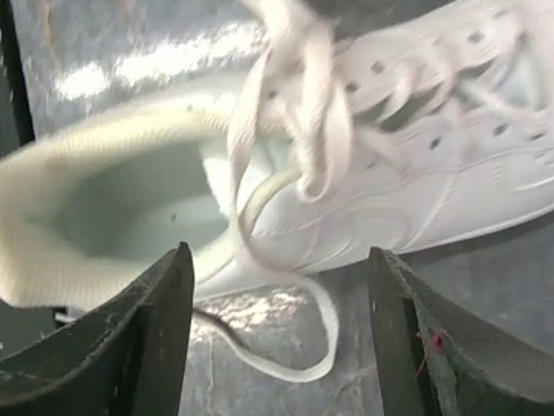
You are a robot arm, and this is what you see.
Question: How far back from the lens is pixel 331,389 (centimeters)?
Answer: The depth is 28.9 centimeters.

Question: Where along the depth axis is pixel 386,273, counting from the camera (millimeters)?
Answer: Roughly 130 millimeters.

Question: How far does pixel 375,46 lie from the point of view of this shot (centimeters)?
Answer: Depth: 20.7 centimeters.

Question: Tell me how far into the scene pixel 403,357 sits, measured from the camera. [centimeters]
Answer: 10.9 centimeters or so.

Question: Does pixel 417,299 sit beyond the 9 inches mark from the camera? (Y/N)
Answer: N

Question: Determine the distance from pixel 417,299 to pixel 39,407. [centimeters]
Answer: 6.9 centimeters or so.

